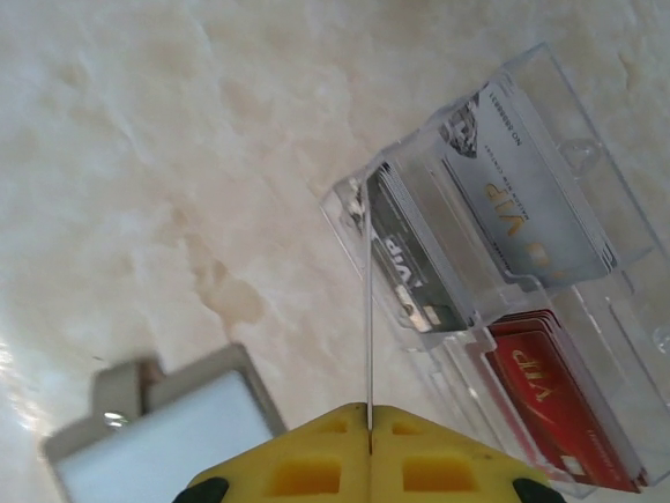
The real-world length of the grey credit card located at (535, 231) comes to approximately 9 cm.
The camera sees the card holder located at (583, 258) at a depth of 19 cm.
